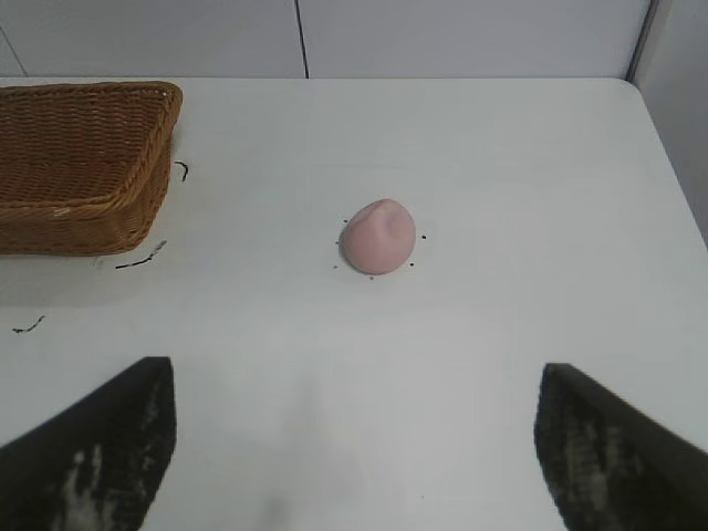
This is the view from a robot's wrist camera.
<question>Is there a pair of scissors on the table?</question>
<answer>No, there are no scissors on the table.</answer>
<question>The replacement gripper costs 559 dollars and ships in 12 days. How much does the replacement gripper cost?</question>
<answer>The replacement gripper costs 559 dollars.</answer>
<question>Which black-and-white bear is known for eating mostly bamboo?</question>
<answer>The giant panda</answer>
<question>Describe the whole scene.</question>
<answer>A pinkish, rounded object rests on a white tabletop with small dark marks around it. A brown woven basket sits at the upper left, partly out of view. Two dark, blurry gripper fingers reach in from the bottom corners.</answer>
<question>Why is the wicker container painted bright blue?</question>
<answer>The wicker container isn't blue; it is brown.</answer>
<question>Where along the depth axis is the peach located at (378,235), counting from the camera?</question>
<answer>The photo places the peach located at (378,235) at a depth of 0.465 m.</answer>
